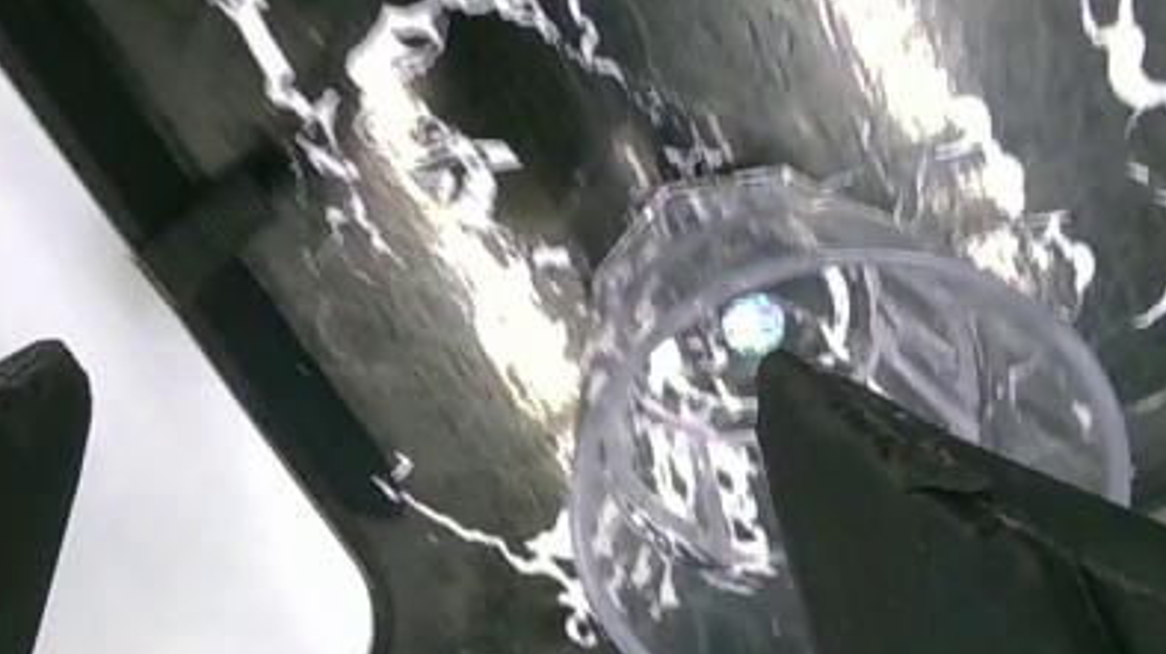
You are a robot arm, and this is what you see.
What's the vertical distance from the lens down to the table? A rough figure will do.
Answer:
It's 10 inches up.
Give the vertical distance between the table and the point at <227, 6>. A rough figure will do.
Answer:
It's 0 inches up.
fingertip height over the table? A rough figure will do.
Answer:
The drop is 4 inches.
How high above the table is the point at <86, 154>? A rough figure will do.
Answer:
It's 1 inch up.
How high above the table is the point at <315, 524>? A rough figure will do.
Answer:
Its height is 1 inch.
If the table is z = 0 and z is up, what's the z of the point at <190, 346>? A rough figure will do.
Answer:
It's 1 inch up.
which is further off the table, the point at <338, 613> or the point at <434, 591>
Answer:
It's the point at <338, 613>.
